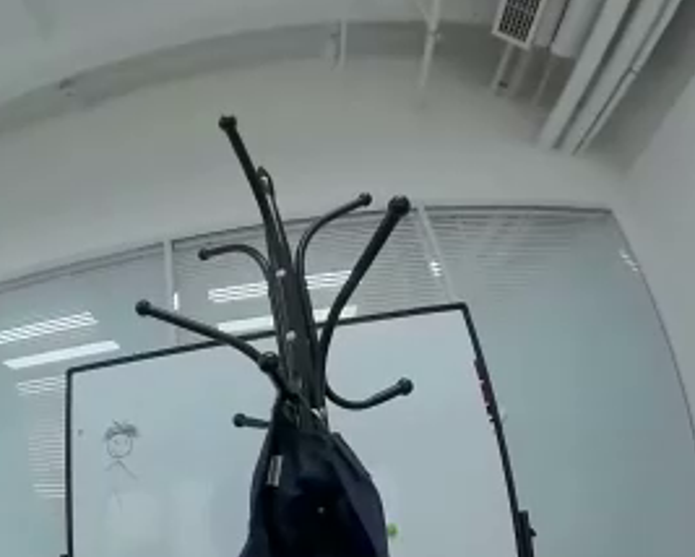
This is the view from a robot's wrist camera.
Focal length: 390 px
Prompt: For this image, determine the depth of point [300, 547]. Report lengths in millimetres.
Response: 338 mm

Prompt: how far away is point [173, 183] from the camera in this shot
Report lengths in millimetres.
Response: 1945 mm

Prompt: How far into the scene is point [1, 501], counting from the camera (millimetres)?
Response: 955 mm

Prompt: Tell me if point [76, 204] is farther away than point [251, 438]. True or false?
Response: True

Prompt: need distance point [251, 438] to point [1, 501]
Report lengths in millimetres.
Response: 1157 mm

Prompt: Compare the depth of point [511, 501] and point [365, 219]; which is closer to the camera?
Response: Point [511, 501]

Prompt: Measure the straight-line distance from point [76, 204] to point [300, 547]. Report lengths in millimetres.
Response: 2137 mm

